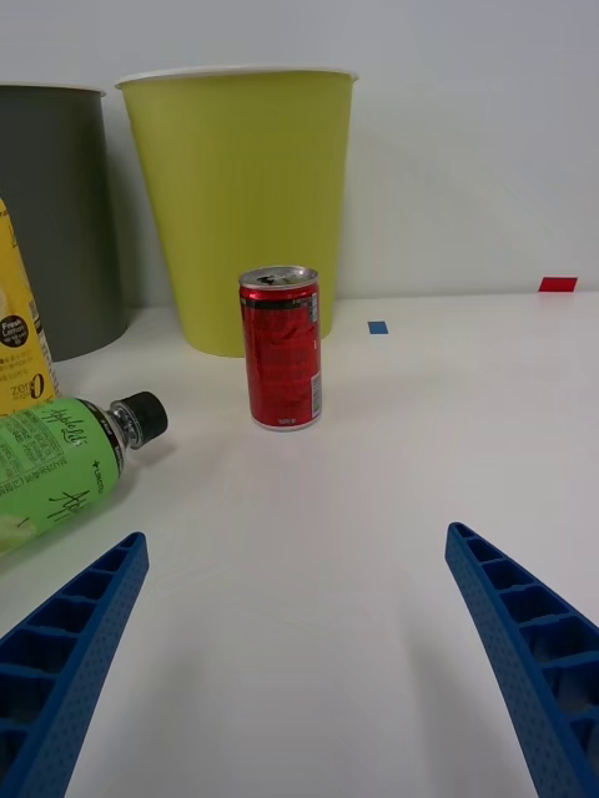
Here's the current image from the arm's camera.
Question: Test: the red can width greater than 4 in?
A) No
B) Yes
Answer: A

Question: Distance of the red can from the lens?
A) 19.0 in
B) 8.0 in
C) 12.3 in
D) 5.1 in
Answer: C

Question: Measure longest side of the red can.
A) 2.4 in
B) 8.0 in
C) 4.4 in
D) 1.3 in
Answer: C

